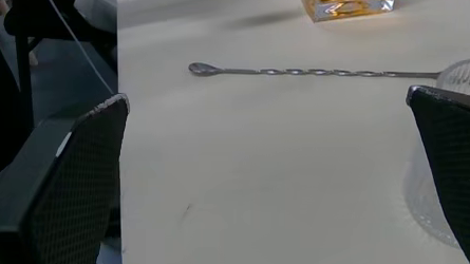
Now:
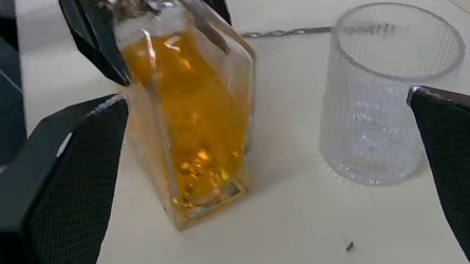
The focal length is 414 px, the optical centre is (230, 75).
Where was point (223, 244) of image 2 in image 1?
out of view
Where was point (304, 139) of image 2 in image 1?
[389, 188]
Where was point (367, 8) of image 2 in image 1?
out of view
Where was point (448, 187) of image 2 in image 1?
on the gripper
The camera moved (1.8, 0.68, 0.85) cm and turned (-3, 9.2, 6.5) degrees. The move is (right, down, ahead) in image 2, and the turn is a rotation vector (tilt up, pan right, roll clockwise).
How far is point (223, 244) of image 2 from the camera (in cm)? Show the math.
In image 1: out of view, so can't triangulate
Depth ≈ 24.5 cm
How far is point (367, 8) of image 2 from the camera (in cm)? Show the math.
In image 1: out of view, so can't triangulate
Depth ≈ 24.2 cm
